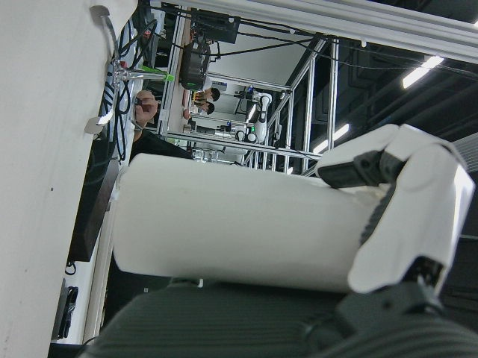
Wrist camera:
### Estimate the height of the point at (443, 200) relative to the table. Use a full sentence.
Measured up from the table, the point at (443, 200) is at 212 millimetres.

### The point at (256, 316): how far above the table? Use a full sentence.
Measured up from the table, the point at (256, 316) is at 170 millimetres.

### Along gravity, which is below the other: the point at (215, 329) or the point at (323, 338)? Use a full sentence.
The one that's lower is the point at (215, 329).

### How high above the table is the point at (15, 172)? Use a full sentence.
Measured up from the table, the point at (15, 172) is at 0 millimetres.

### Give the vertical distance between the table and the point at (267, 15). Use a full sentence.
Measured up from the table, the point at (267, 15) is at 238 millimetres.

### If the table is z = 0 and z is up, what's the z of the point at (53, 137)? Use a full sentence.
The point at (53, 137) is 0 millimetres above the table.

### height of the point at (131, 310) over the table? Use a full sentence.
The point at (131, 310) is 137 millimetres above the table.

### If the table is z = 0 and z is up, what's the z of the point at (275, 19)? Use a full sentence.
The point at (275, 19) is 251 millimetres above the table.

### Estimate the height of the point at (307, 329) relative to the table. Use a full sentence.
Relative to the table, the height of the point at (307, 329) is 181 millimetres.

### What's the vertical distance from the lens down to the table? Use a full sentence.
The lens's height over the table is 148 millimetres.

